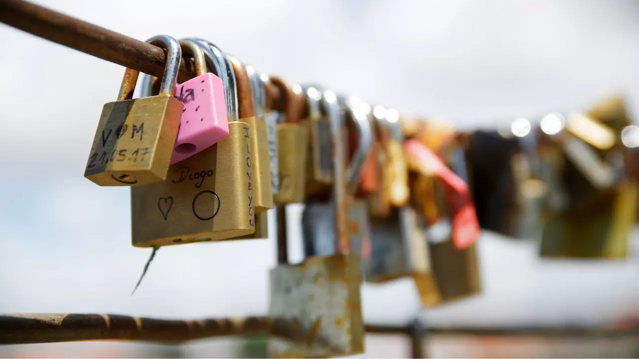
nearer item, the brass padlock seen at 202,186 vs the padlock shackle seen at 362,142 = The brass padlock
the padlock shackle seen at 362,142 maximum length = 5.4 centimeters
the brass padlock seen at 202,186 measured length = 7.3 centimeters
